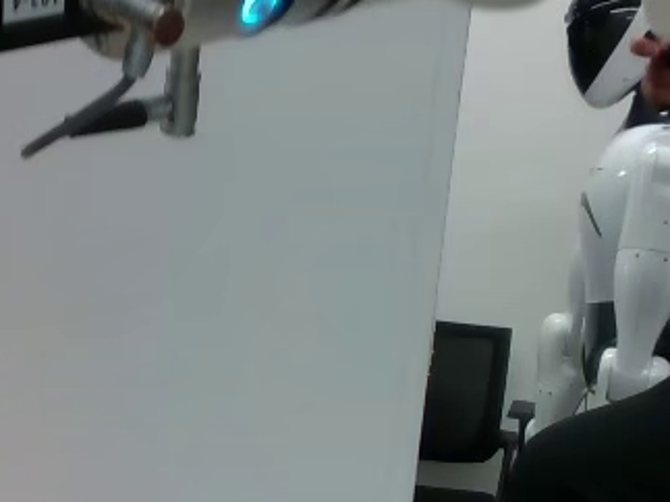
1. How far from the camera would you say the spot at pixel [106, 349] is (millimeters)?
about 822 millimeters
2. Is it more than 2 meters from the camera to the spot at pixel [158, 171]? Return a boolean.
false
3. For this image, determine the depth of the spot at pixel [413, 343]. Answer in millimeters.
about 805 millimeters
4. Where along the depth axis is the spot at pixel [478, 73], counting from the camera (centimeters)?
about 278.0 centimeters
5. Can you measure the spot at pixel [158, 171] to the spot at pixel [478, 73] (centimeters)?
about 203.4 centimeters
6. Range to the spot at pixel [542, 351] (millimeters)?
about 2381 millimeters
